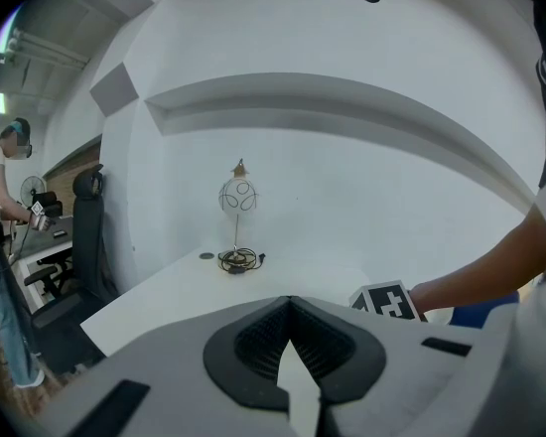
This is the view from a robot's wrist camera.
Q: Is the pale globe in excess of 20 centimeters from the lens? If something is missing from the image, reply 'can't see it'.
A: Yes.
